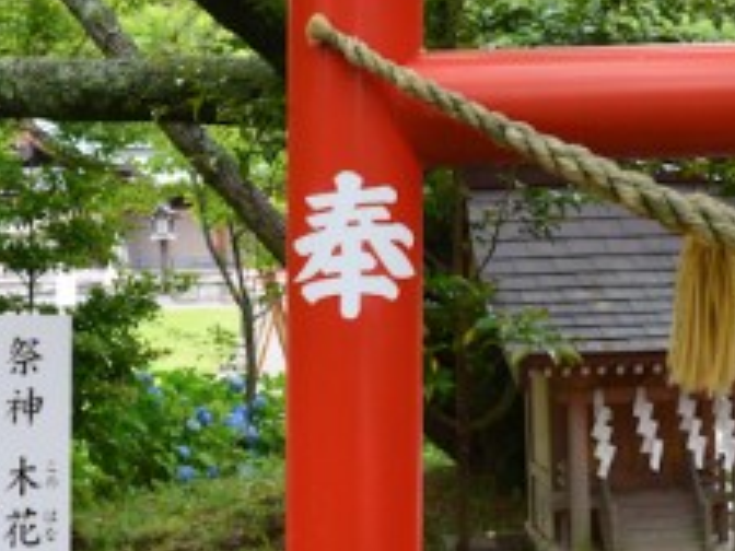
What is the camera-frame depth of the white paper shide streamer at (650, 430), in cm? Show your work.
Edge pixels: (637, 389), (658, 472)
True size across the view ≈ 29.7 cm
Size in pixels = √((658 − 637)² + (472 − 389)²) = 86 px
Focal length ≈ 1210 px
Depth = focal length × true size ÷ size in pixels = 1210 × 29.7 ÷ 86 = 417.9 cm
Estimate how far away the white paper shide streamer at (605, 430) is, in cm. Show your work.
Edge pixels: (599, 390), (607, 479)
True size across the view ≈ 30.4 cm
Size in pixels = √((607 − 599)² + (479 − 390)²) = 89 px
Depth = focal length × true size ÷ size in pixels = 1210 × 30.4 ÷ 89 = 413.3 cm
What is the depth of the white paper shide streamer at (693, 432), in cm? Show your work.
Edge pixels: (683, 393), (702, 469)
True size across the view ≈ 27.2 cm
Size in pixels = √((702 − 683)² + (469 − 393)²) = 78 px
Depth = focal length × true size ÷ size in pixels = 1210 × 27.2 ÷ 78 = 421.9 cm
